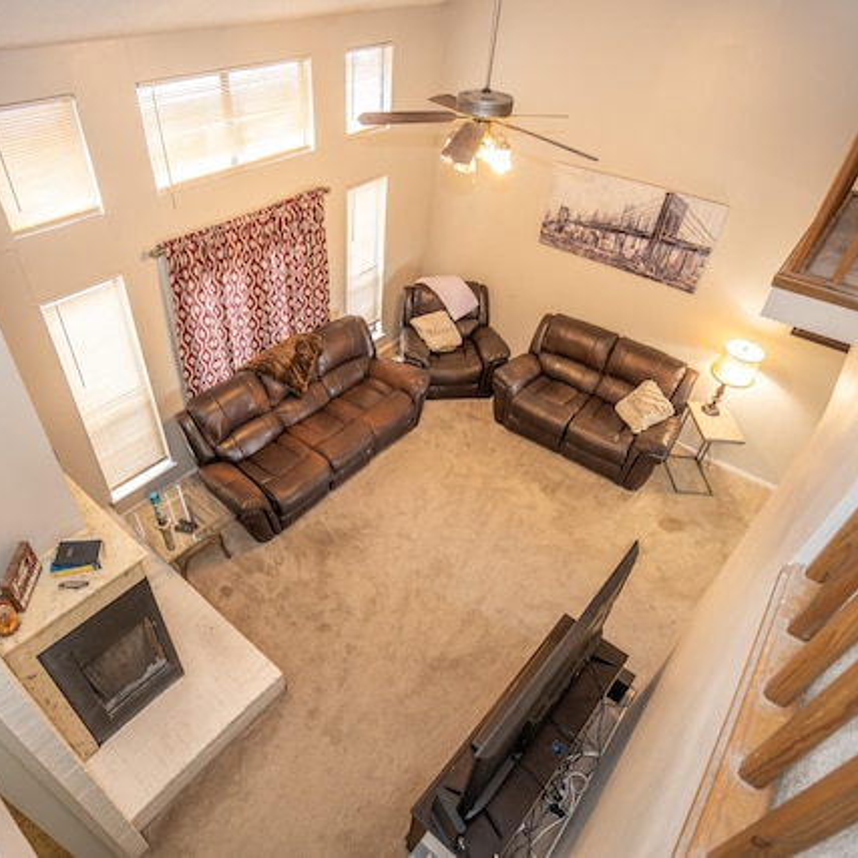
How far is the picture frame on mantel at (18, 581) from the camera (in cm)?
277.1
